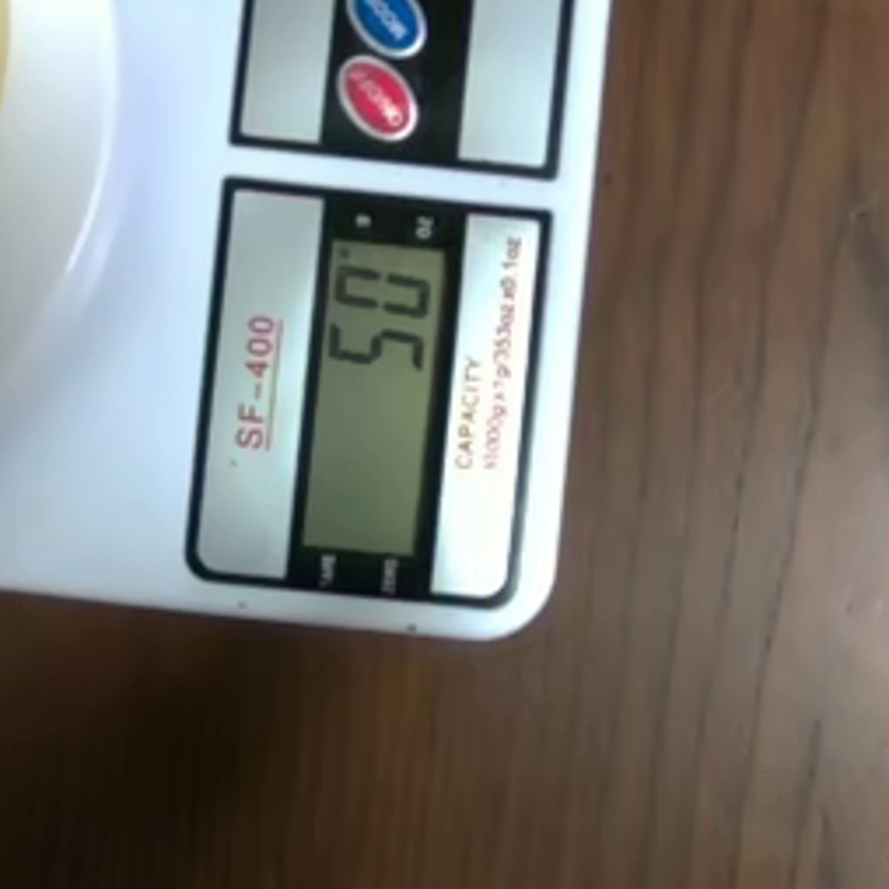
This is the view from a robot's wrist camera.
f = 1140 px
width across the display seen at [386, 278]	0.8 inches.
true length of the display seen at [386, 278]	2.1 inches.
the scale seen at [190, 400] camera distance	7.6 inches.
